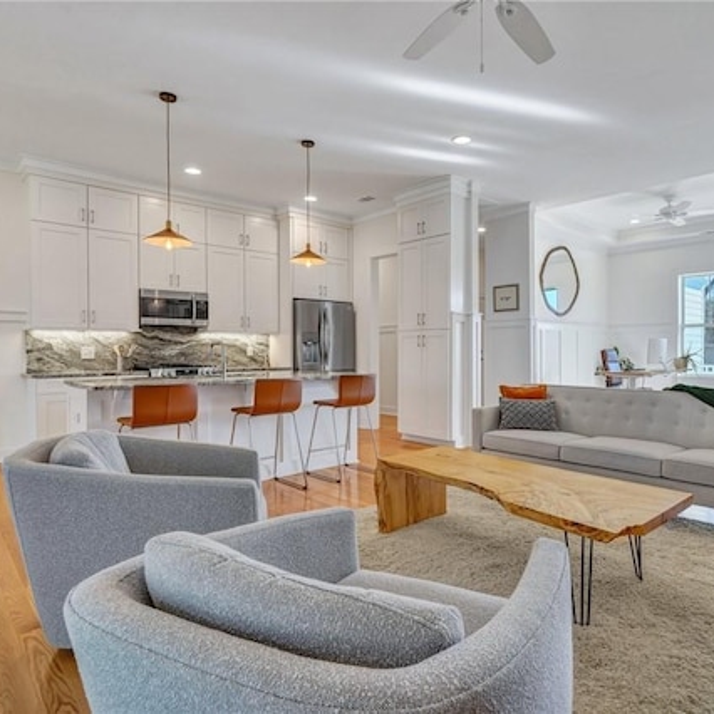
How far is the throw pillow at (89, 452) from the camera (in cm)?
195.4
